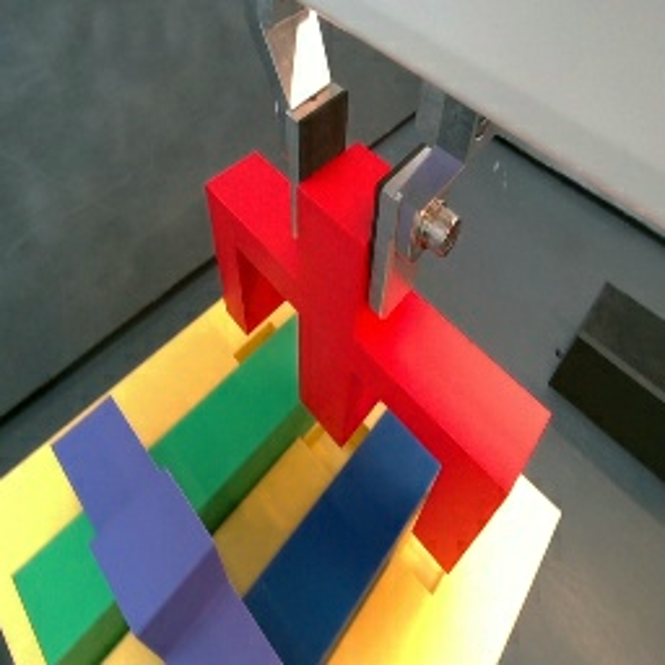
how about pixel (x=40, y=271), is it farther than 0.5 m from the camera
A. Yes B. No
B
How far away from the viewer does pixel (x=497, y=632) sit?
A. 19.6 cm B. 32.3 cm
A
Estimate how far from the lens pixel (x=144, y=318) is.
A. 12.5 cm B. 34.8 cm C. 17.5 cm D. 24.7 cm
B
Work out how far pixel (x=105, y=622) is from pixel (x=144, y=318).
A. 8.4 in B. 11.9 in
A
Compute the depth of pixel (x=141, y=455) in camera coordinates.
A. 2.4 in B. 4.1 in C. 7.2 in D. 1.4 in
C
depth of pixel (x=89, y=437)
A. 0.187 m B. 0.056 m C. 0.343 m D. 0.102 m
A
